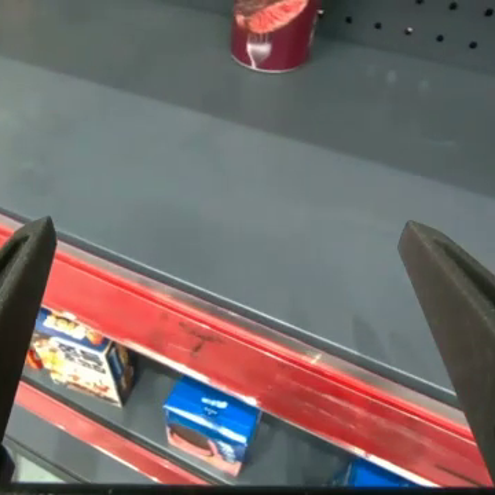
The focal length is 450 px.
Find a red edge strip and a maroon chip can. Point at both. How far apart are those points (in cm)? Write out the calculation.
Red edge strip: pixel (312, 396), depth ≈ 21.2 cm
Maroon chip can: pixel (272, 22), depth ≈ 34.6 cm
Offset in the image plane ≈ 24.4 cm
Depth offset = 34.6 - 21.2 = 13.4 cm
Total distance = √(offset in the image plane² + depth offset²) = √(24.4² + 13.4²) = 27.8 cm
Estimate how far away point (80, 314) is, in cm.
25.5
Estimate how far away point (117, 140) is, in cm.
31.1
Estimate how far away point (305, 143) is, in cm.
31.0
